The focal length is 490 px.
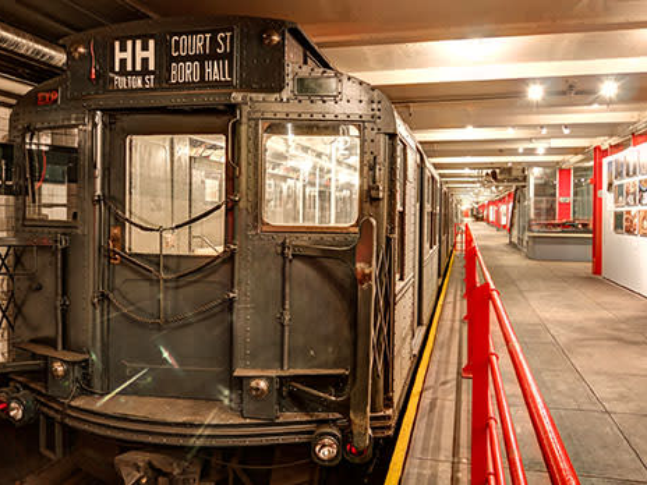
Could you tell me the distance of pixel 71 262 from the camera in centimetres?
381

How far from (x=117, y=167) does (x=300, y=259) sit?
158cm

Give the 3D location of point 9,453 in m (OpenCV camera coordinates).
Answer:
(-3.23, 2.18, 5.16)

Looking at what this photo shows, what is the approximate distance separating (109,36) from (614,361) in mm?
6595

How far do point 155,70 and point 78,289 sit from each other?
174 centimetres

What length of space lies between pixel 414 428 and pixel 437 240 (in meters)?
6.06

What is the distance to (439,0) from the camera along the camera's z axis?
203 inches

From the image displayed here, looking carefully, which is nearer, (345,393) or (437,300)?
(345,393)

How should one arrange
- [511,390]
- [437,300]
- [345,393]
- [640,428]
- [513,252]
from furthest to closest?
1. [513,252]
2. [437,300]
3. [511,390]
4. [640,428]
5. [345,393]

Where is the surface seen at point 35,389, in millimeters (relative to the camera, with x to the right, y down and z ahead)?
(-2187, 1121, 3805)

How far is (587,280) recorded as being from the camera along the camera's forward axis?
12969mm

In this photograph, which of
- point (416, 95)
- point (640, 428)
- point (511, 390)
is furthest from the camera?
point (416, 95)

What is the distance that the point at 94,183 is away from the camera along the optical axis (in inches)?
145

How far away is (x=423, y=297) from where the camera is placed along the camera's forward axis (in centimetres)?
669

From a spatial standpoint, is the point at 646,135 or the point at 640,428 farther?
the point at 646,135

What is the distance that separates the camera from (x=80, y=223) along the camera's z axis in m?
3.76

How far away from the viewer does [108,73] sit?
364cm

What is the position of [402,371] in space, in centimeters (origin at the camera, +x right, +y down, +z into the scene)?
(73, 119, 445)

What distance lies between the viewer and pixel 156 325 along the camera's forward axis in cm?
370

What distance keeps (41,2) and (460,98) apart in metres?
6.69

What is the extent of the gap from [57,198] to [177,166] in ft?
3.48

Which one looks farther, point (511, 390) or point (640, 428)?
point (511, 390)

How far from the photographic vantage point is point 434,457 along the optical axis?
3758mm
